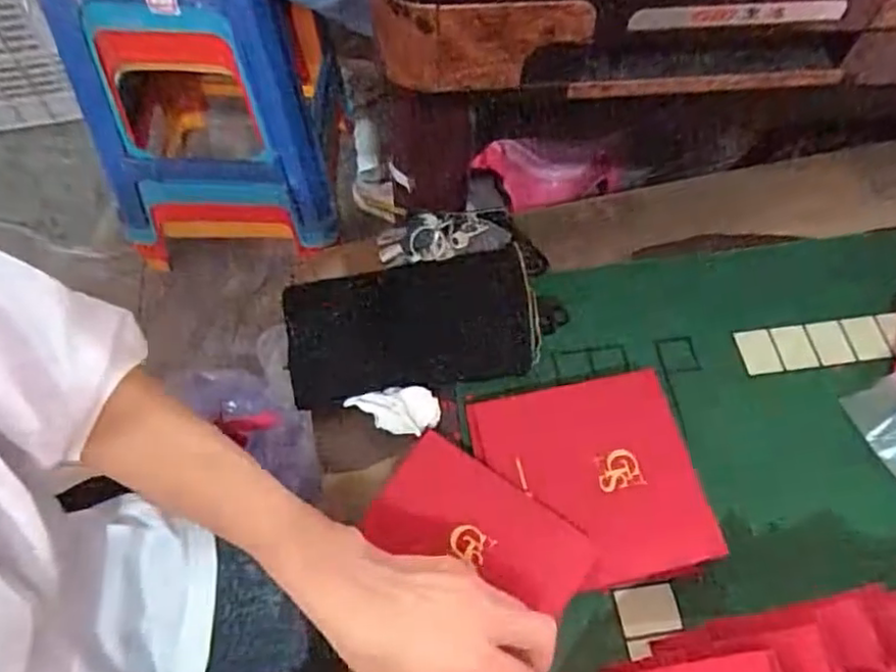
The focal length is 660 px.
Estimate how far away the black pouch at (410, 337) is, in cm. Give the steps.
Endpoints: (288, 349), (536, 306)
True span ≈ 20.3 cm
Apparent span = √((536 − 288)² + (349 − 306)²) = 252 px
Distance from the camera = focal length × true span / apparent span = 660 × 20.3 / 252 = 53.2 cm
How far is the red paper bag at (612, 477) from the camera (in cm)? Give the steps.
Endpoints: (551, 387), (632, 583)
True span ≈ 14.9 cm
Apparent span = √((632 − 551)² + (583 − 387)²) = 212 px
Distance from the camera = focal length × true span / apparent span = 660 × 14.9 / 212 = 46.4 cm
